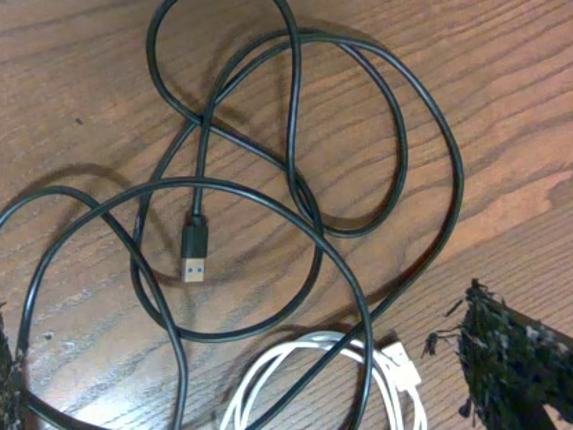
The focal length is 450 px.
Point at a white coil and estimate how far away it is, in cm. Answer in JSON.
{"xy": [338, 382], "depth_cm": 25.2}
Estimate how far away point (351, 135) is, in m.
0.263
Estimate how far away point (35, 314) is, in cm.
23.9
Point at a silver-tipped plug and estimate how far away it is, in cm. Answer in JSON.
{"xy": [194, 252], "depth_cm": 24.5}
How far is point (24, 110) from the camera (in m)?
0.243
